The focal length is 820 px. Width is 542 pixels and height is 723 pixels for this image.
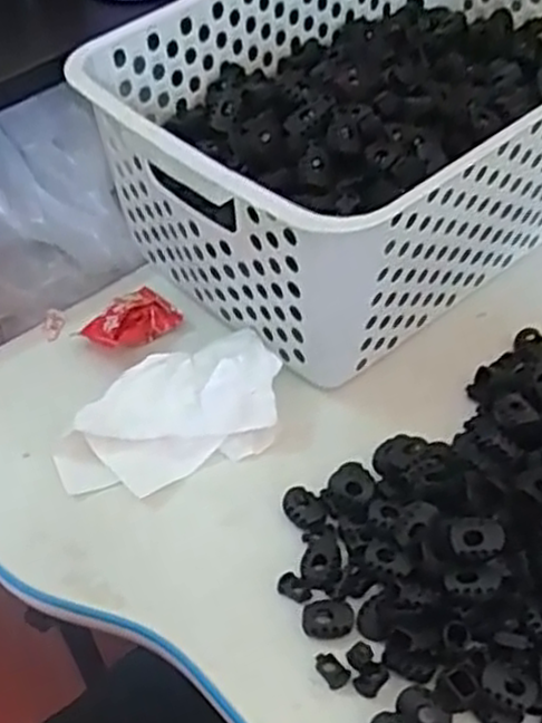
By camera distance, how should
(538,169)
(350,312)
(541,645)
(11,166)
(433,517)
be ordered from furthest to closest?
(11,166), (538,169), (350,312), (433,517), (541,645)

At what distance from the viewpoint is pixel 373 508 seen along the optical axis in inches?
14.42

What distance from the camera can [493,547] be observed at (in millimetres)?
337

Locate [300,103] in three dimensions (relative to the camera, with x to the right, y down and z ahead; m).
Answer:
(0.013, -0.126, 0.458)

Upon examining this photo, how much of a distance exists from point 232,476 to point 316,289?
96 mm

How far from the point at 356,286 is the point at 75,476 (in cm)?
16.1

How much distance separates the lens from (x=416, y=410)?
1.407 ft

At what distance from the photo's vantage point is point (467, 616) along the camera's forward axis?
0.33 m

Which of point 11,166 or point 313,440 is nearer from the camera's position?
point 313,440

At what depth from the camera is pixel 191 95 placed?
52.1 cm

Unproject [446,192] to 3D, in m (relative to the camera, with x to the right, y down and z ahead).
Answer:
(0.074, -0.069, 0.388)

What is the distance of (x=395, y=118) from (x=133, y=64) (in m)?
0.14

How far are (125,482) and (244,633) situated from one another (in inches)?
4.12

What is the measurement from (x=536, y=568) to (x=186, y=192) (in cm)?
23.3

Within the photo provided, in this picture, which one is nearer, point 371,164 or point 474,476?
point 474,476

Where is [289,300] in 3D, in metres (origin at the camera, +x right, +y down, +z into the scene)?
(0.008, -0.026, 0.407)

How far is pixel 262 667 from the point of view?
0.33m

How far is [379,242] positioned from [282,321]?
73 mm

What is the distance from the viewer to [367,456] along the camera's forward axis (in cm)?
40.5

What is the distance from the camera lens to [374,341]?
430 mm

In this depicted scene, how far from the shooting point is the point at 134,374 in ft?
1.42

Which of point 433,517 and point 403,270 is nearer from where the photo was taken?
point 433,517

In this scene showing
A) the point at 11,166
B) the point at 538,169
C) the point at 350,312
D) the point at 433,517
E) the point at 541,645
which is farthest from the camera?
the point at 11,166
